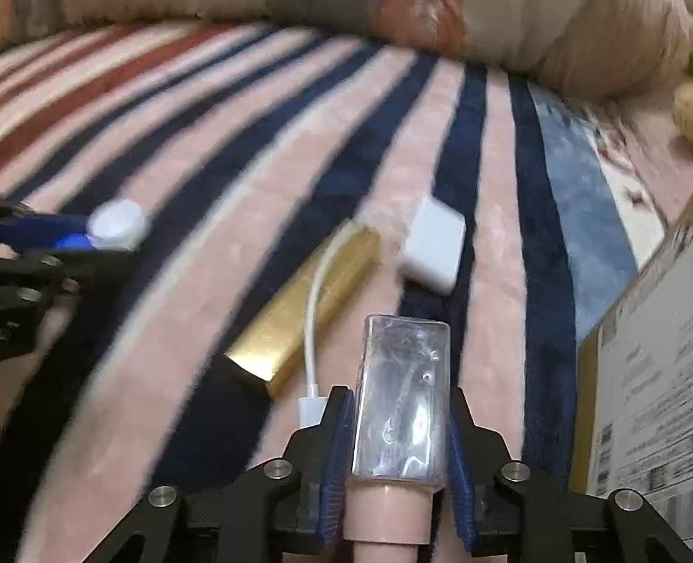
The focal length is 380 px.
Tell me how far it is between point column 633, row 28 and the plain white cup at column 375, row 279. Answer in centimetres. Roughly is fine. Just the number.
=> Not found.
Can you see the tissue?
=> No.
